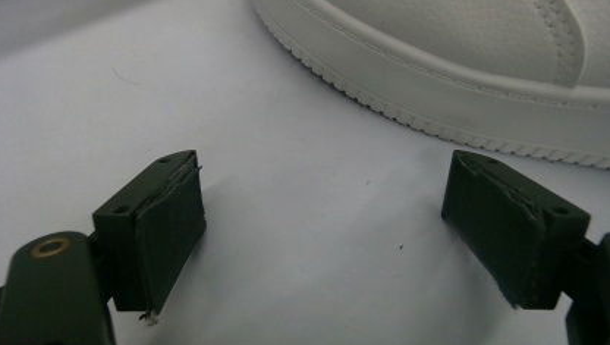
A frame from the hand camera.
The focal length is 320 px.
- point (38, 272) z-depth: 54 mm
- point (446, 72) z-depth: 94 mm
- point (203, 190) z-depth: 108 mm
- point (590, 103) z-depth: 92 mm
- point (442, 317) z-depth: 92 mm
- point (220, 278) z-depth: 96 mm
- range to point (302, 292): 95 mm
